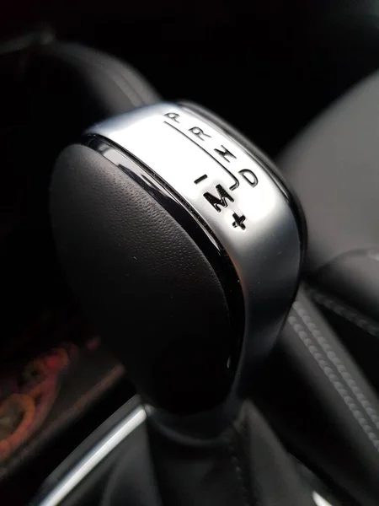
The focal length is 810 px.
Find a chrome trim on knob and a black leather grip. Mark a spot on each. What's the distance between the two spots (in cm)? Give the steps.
Chrome trim on knob: pixel (220, 204), depth ≈ 21.6 cm
Black leather grip: pixel (141, 282), depth ≈ 22.1 cm
Offset in the image plane ≈ 3.0 cm
Depth offset = 22.1 − 21.6 = 0.5 cm
Straight-line distance = √(offset in the image plane² + depth offset²) = √(3.0² + 0.5²) = 3.0 cm
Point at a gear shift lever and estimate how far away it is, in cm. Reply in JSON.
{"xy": [178, 250], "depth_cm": 21.3}
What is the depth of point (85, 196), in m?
0.227
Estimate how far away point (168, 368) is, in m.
0.237
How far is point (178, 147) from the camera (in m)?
0.224
